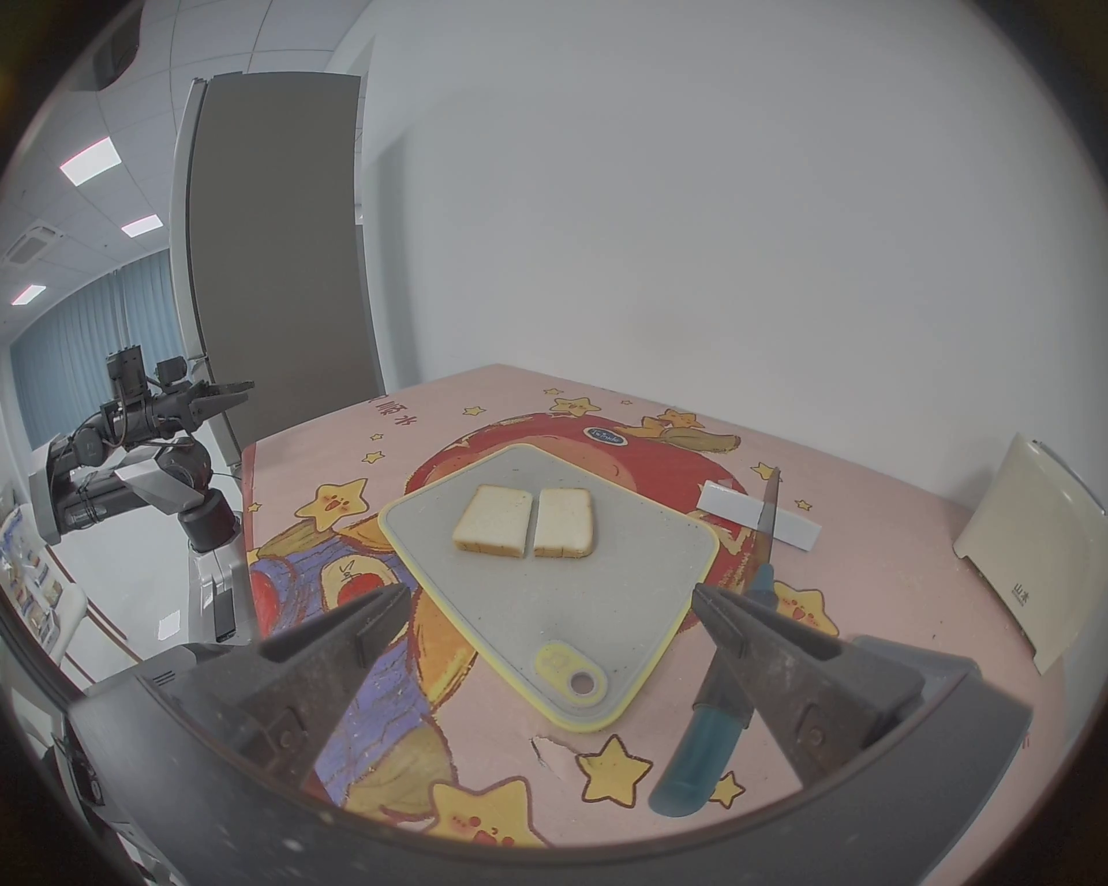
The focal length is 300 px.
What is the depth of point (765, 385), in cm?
39.7
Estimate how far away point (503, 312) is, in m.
0.684
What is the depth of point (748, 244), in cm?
33.6
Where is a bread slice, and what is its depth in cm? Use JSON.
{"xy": [494, 521], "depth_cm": 24.2}
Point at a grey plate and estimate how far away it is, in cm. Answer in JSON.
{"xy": [617, 604], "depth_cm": 18.5}
